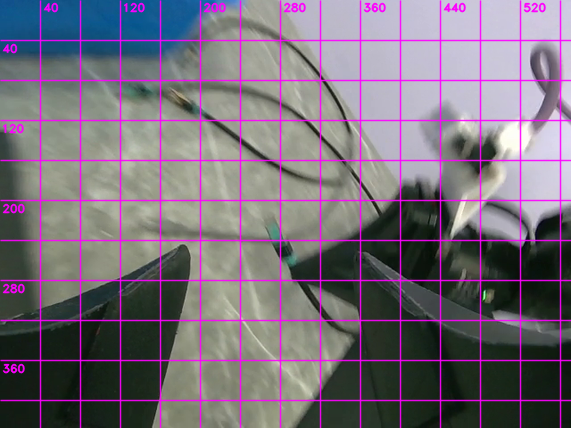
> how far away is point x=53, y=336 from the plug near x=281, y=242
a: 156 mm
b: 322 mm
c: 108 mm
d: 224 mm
d: 224 mm
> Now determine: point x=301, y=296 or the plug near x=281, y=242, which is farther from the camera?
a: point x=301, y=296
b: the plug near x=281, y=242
a: point x=301, y=296
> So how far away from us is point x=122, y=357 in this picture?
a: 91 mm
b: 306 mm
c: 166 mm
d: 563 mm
a: 91 mm
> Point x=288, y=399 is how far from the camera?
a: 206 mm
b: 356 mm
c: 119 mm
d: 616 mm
b: 356 mm
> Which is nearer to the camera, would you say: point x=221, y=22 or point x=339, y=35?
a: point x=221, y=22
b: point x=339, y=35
a: point x=221, y=22
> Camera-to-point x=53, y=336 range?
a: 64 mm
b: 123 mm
a: 64 mm
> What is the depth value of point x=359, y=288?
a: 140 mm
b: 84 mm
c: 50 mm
a: 140 mm
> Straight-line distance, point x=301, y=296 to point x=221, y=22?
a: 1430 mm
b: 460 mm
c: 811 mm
b: 460 mm
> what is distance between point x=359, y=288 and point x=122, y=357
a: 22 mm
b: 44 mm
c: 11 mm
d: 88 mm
d: 88 mm
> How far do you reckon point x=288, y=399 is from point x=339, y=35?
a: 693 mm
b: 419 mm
a: 693 mm
